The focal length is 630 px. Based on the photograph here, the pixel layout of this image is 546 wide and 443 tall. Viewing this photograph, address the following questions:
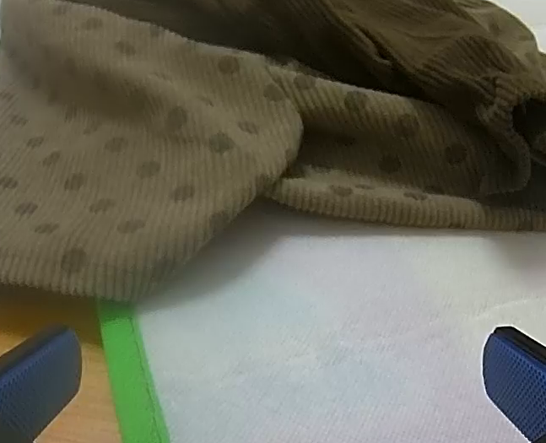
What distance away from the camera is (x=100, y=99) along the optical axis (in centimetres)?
25.7

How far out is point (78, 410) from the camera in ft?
0.565

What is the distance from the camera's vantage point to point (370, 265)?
0.228m

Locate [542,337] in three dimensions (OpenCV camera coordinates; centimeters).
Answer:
(9.4, 4.2, 20.3)

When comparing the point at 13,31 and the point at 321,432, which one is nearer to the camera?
the point at 321,432

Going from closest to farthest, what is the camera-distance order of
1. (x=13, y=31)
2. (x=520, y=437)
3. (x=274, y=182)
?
(x=520, y=437), (x=274, y=182), (x=13, y=31)

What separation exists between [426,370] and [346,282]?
46 mm

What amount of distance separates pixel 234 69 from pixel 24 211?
10.5 centimetres

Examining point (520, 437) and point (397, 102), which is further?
point (397, 102)

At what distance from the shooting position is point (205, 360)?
0.191 metres

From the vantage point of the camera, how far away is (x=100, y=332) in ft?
0.642

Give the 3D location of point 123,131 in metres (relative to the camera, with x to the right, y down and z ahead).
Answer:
(-0.061, -0.036, 0.248)

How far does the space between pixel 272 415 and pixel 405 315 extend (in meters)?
0.062

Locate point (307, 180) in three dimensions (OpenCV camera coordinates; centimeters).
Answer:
(1.3, -1.5, 23.8)

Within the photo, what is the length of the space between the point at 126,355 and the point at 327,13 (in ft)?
0.567

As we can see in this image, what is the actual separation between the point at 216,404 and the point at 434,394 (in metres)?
0.066

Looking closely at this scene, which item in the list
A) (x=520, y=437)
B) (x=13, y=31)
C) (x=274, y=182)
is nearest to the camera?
(x=520, y=437)

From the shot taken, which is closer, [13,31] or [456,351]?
[456,351]

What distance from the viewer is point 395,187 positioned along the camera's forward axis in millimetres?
249

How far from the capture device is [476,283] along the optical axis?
22.3 cm

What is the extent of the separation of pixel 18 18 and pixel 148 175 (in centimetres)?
13.4

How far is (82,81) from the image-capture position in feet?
0.856

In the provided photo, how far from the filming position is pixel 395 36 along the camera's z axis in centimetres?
27.3
